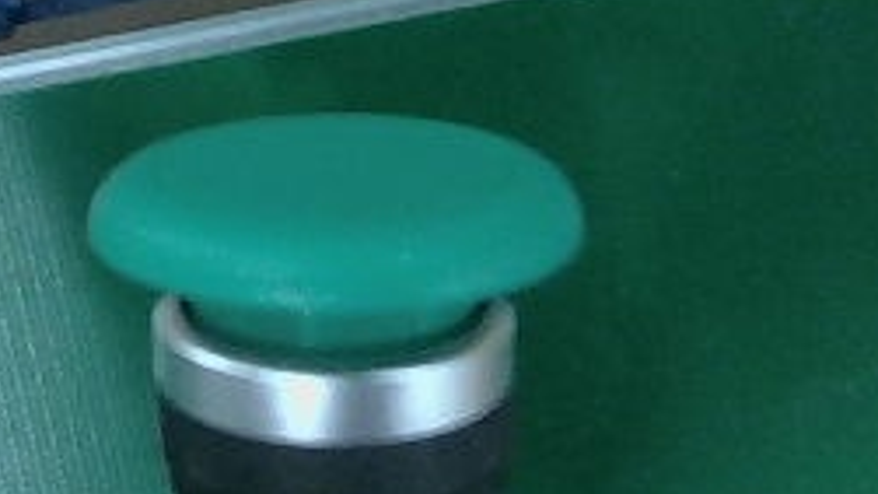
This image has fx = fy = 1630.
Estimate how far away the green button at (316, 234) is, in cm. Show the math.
Physical size: about 4.2 cm
Opposite edges: (92, 234), (578, 234)
Apparent size = 578 - 92 = 486 px
Distance from the camera = focal length * physical size / apparent size = 1630 * 4.2 / 486 = 14.1 cm
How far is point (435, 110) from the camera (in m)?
0.172
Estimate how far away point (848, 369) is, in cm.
17.8
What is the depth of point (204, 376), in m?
0.136
